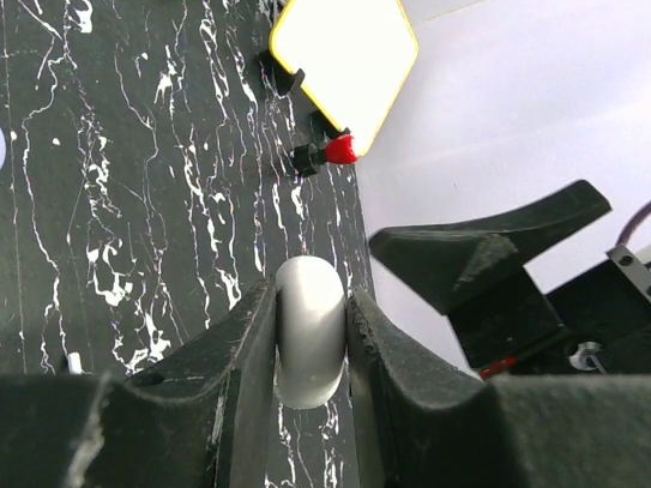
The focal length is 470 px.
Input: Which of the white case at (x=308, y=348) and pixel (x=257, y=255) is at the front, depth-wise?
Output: The white case at (x=308, y=348).
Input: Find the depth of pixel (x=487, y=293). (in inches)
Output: 10.0 inches.
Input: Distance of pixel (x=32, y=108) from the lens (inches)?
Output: 10.8 inches.
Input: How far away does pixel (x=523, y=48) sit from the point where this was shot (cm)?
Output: 74.0 centimeters.
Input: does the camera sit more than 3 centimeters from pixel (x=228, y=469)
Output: Yes.
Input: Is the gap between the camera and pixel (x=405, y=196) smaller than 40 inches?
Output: Yes.
